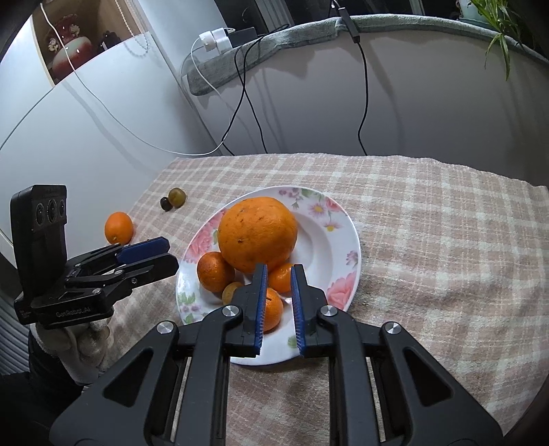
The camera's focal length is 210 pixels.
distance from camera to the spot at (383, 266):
16.8 cm
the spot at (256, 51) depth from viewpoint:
33.8 cm
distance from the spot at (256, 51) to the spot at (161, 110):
31.5 cm
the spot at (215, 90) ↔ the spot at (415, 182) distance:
50.2 cm
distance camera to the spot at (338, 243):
17.3 cm
